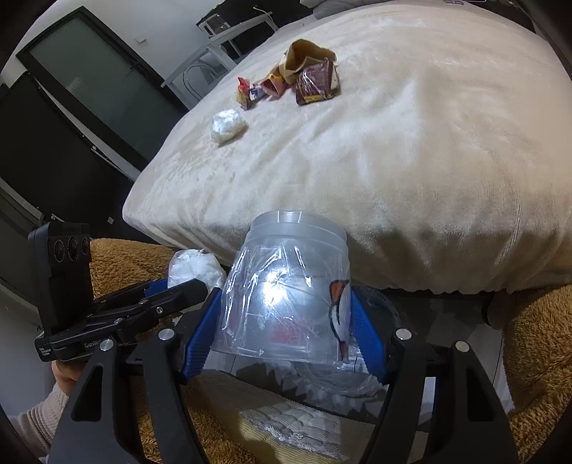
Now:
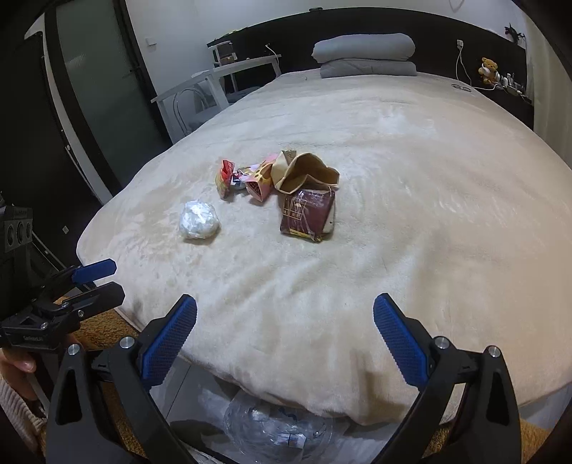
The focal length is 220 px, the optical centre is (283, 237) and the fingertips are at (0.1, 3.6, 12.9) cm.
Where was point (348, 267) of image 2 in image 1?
[360, 105]
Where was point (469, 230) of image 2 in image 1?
[466, 70]
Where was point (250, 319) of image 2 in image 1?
[282, 165]
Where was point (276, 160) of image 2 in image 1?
[281, 61]
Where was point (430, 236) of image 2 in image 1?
[424, 69]
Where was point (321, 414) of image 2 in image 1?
[371, 247]
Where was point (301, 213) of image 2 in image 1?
[309, 81]
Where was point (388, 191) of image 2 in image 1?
[380, 53]
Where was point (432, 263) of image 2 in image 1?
[435, 87]
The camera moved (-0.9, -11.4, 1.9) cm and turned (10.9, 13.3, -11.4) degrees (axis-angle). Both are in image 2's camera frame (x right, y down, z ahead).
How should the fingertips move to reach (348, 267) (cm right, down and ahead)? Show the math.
In image 1: (360, 105)
Lens distortion: too large to triangulate
Depth ≈ 20.7 cm
Right of the camera ≈ 6.4 cm
Down from the camera ≈ 3.0 cm
From the fingertips = (right, down, depth) - fingertips = (6.4, 3.0, 20.7) - (0.1, 3.6, 12.9) = (6.3, -0.6, 7.8) cm
Between the fingers? no
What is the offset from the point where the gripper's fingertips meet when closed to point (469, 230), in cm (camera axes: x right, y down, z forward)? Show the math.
In image 1: (466, 70)
Lens distortion: too large to triangulate
Depth ≈ 18.9 cm
Right of the camera ≈ 22.0 cm
Down from the camera ≈ -0.8 cm
From the fingertips = (right, down, depth) - fingertips = (22.0, -0.8, 18.9) - (0.1, 3.6, 12.9) = (21.9, -4.4, 6.0) cm
Between the fingers? no
